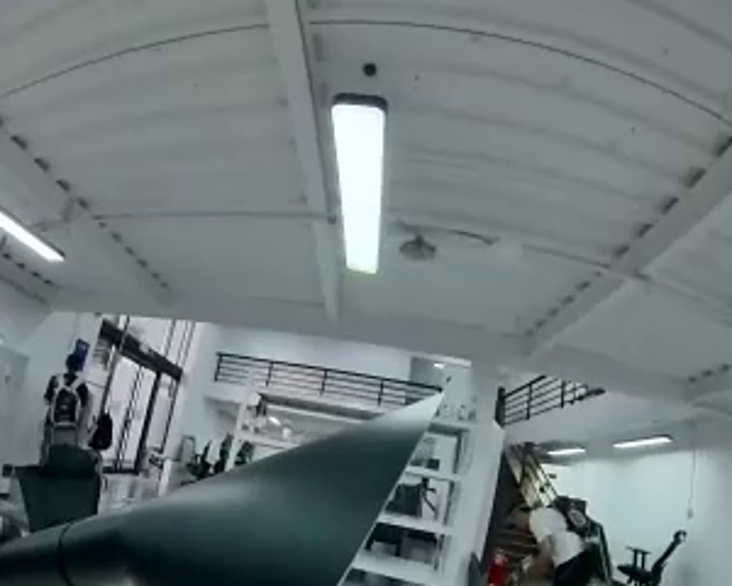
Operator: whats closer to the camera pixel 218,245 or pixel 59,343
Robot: Pixel 218,245 is nearer.
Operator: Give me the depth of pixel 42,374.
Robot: Pixel 42,374 sits about 376cm away.
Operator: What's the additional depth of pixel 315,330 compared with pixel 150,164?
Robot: Just about 163cm.
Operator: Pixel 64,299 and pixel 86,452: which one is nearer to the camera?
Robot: It's pixel 86,452.
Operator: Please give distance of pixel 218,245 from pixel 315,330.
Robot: That's roughly 134cm.
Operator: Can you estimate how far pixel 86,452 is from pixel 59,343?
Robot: I get 382cm.
